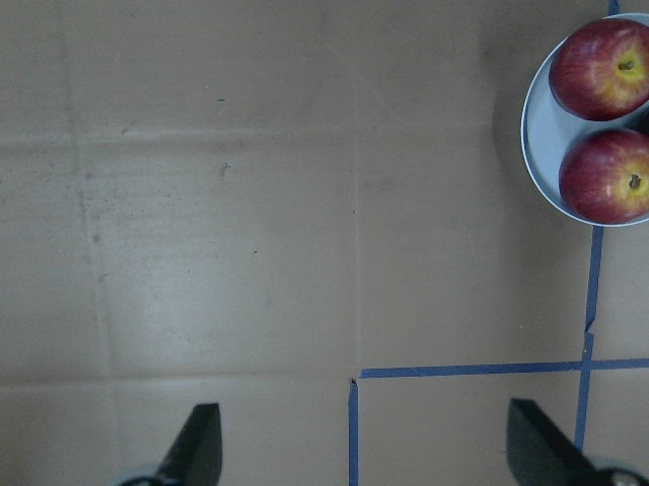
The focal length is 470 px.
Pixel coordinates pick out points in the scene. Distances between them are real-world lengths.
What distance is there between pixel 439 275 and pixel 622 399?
238mm

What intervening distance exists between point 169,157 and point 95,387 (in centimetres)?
24.1

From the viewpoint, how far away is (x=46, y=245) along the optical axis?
17.20 inches

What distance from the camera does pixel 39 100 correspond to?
41.3 cm

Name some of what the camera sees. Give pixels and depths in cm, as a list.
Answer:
- plate (532, 131): 42.4 cm

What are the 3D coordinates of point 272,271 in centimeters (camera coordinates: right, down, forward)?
(-5.6, 3.1, 44.8)

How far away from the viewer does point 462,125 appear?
0.43m

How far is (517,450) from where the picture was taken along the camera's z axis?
0.14 m

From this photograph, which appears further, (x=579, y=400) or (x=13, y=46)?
(x=579, y=400)

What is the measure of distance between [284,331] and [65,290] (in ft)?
0.69

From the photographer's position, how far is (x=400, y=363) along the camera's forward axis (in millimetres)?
468

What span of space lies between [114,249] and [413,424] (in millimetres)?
343

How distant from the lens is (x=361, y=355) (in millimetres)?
466

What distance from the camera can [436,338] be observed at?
1.524ft

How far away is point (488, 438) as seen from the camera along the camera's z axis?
1.595 ft

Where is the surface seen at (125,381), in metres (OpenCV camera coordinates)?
(-0.204, 0.140, 0.464)

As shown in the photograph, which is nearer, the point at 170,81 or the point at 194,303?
the point at 170,81
